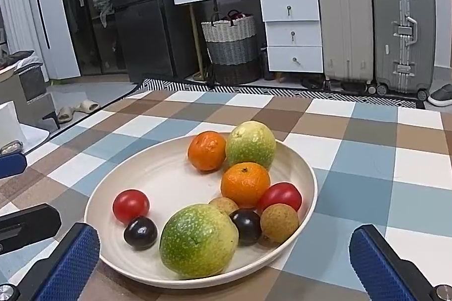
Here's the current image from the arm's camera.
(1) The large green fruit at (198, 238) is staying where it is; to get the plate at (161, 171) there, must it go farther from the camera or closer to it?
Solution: closer
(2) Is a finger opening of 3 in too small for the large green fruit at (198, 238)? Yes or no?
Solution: no
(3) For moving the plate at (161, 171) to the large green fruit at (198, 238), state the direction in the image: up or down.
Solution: down
